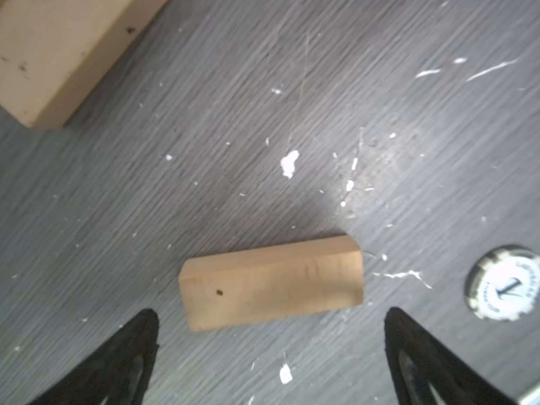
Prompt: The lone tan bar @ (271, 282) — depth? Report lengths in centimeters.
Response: 9.7 cm

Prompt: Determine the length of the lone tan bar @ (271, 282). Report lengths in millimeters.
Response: 75 mm

